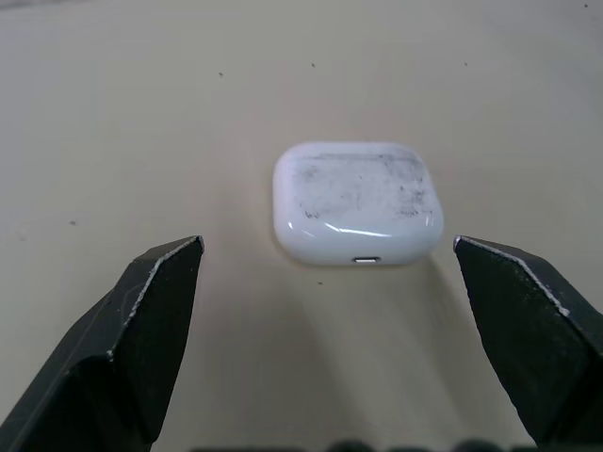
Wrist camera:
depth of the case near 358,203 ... 4.3 inches
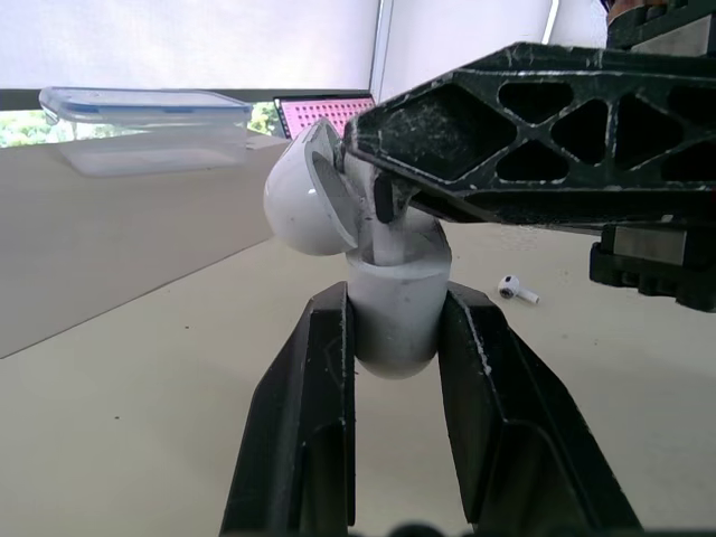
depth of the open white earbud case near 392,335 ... 3.1 inches
